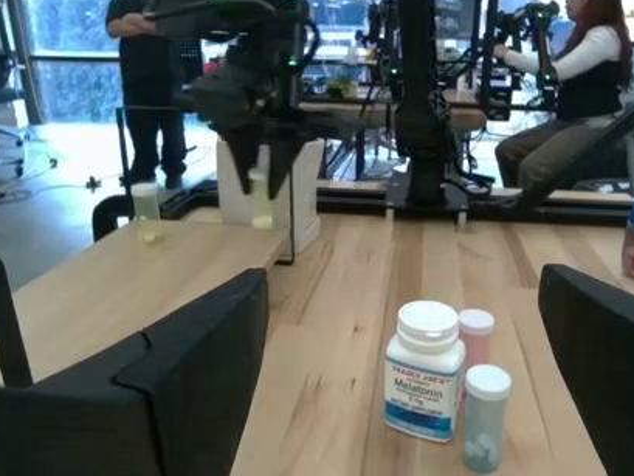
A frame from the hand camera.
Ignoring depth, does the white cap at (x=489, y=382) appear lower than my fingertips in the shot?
Yes

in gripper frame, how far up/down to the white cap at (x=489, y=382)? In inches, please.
Down by 6in

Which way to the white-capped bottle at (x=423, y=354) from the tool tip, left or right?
Right

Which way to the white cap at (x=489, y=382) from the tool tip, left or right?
Right

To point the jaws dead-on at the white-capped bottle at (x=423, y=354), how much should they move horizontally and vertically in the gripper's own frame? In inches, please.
Right by 1in and down by 6in

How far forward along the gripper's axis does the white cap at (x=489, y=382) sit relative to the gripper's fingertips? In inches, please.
6in

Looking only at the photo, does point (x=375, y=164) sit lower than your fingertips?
No

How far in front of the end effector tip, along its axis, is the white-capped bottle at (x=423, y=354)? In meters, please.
0.17m

